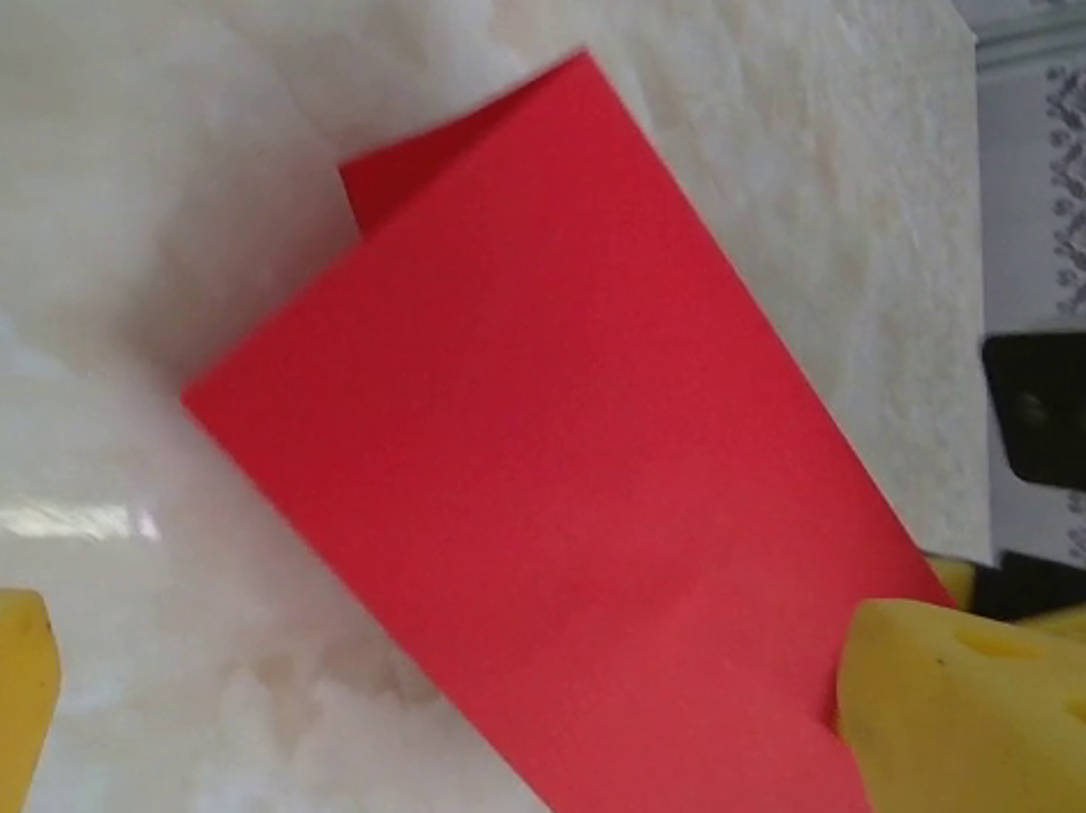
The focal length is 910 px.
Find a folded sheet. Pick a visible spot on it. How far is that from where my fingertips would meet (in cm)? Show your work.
Where the fingertips would meet: at (450, 642), depth: about 9.4 cm
Folded sheet: at (574, 465), depth: about 16.4 cm
Ahead = object depth - fingertip depth = 16.4 - 9.4 = 7.0 cm
Right of the fingertips: about 2.3 cm
Down from the fingertips: about -0.6 cm
Total distance = sqrt(ahead^2 + right^2 + down^2) = sqrt(7.0^2 + 2.3^2 + (-0.6)^2) = 7.4 cm
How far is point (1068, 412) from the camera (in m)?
0.206
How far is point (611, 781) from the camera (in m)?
0.169
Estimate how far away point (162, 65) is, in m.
0.171
